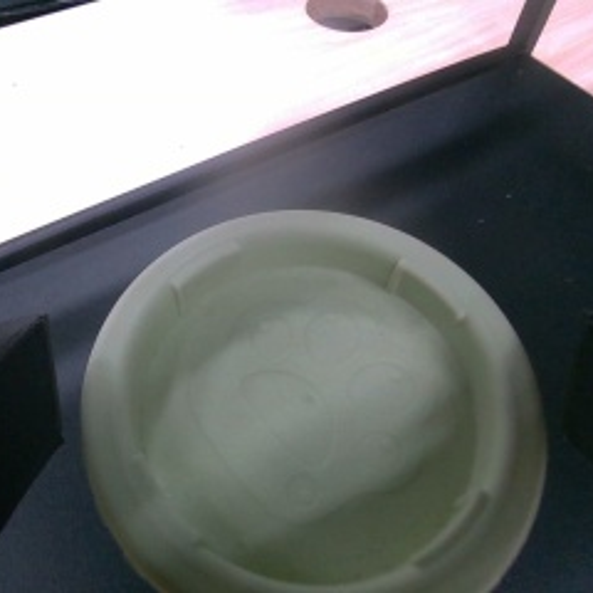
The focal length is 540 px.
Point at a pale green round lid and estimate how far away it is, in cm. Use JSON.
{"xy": [312, 426], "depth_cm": 9.8}
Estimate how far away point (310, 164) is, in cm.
22.8
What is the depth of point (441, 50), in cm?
29.9
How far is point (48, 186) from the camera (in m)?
0.234
